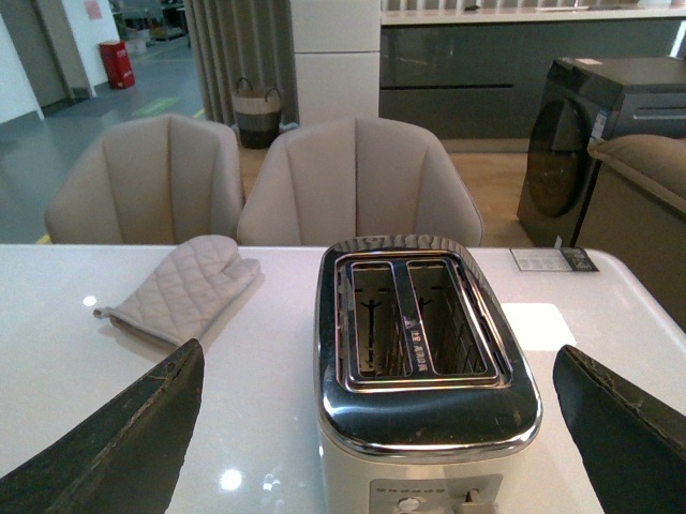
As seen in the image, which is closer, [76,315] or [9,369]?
[9,369]

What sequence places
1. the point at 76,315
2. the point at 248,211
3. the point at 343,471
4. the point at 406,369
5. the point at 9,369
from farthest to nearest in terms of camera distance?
the point at 248,211, the point at 76,315, the point at 9,369, the point at 406,369, the point at 343,471

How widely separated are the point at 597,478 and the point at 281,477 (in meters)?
0.409

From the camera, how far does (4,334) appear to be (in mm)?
620

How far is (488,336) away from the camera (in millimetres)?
339

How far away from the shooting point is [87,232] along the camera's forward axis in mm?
979

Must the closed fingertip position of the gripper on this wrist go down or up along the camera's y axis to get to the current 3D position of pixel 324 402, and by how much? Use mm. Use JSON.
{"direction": "down", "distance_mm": 72}

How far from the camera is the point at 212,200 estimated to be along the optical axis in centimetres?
95.1

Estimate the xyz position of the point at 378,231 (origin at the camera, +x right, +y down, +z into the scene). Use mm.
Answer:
(81, -67, 965)

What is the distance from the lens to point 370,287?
428mm

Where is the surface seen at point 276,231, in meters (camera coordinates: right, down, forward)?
(-0.140, -0.063, 0.896)

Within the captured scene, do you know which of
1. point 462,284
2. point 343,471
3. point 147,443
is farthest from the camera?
point 462,284

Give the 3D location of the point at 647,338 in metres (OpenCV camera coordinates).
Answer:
(0.433, 0.110, 0.601)

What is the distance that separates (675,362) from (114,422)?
0.698 meters

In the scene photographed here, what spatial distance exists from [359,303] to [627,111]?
5.239 ft

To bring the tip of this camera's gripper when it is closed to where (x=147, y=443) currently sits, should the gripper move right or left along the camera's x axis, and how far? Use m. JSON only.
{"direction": "left", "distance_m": 0.043}

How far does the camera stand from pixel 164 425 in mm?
80

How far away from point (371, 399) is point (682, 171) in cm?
134.2

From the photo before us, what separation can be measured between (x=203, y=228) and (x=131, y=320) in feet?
1.473

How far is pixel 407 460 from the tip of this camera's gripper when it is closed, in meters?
0.191

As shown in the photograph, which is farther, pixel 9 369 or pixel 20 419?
pixel 9 369

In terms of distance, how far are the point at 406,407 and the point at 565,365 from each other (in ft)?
0.637

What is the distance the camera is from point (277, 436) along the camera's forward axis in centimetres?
47.7

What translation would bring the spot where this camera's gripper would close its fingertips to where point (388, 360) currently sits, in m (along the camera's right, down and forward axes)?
(0.040, 0.081, 0.349)

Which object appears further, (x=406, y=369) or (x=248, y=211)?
(x=248, y=211)

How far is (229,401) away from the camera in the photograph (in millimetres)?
517

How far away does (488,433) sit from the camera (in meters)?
0.261
